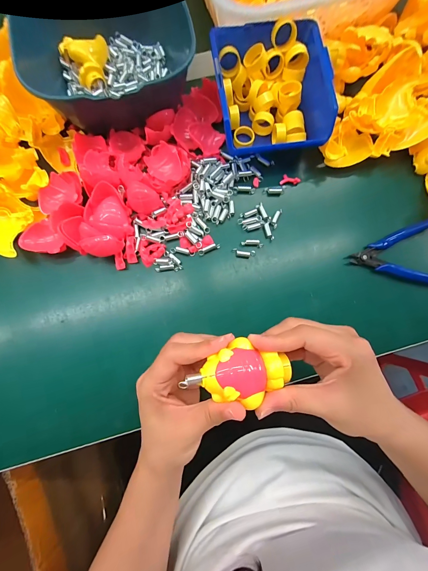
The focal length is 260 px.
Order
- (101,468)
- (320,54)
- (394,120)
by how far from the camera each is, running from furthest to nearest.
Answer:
1. (101,468)
2. (394,120)
3. (320,54)

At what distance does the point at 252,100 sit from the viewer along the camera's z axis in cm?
30.4

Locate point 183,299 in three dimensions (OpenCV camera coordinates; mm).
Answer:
(-34, 16, 289)

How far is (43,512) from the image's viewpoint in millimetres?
298

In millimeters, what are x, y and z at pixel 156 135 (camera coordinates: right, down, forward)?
(-65, -172, 293)

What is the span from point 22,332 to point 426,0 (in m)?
0.57

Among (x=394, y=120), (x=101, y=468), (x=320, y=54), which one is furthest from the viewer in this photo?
(x=101, y=468)

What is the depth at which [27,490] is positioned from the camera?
0.29m

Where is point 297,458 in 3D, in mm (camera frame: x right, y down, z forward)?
(97, 202, 298)

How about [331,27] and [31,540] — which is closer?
[31,540]

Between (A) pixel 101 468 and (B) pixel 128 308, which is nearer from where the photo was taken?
(B) pixel 128 308

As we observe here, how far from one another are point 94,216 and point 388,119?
358mm

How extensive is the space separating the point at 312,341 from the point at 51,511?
373mm

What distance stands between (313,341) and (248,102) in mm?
298

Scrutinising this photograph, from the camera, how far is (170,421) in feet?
0.65

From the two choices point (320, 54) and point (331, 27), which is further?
point (331, 27)

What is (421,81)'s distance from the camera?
1.077 ft

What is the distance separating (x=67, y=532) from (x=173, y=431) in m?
0.27

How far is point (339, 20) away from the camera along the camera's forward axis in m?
0.30

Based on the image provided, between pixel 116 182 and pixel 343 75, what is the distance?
30.1cm

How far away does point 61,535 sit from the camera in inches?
12.14

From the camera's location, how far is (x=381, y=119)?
0.997ft

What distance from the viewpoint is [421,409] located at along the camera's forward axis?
0.59 metres
